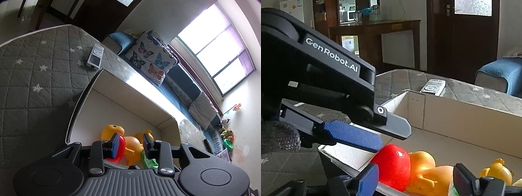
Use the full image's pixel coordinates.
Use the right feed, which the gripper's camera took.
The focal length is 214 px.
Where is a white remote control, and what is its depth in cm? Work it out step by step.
Location: (433, 86)
Endpoints: (424, 85), (444, 88)
Span in pixels = √((444 − 424)² + (88 − 85)²) = 20 px
True span ≈ 5.2 cm
Distance from the camera = focal length × true span / span in pixels = 214 × 5.2 / 20 = 55.6 cm
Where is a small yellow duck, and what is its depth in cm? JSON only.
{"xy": [498, 170], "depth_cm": 22.0}
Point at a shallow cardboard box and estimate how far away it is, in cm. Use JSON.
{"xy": [488, 127], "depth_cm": 30.0}
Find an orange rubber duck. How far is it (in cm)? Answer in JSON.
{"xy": [430, 176], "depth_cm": 20.9}
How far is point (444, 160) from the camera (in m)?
0.296
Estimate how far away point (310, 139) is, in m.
0.161
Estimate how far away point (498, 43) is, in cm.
181.0
